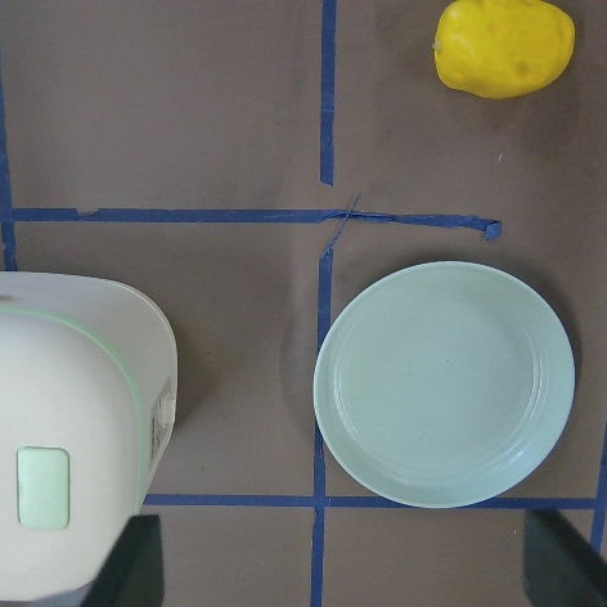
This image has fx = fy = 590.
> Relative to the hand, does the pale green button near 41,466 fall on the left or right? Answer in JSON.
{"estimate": "left"}
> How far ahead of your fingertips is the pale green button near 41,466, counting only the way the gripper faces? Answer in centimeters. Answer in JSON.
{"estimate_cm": 13.5}
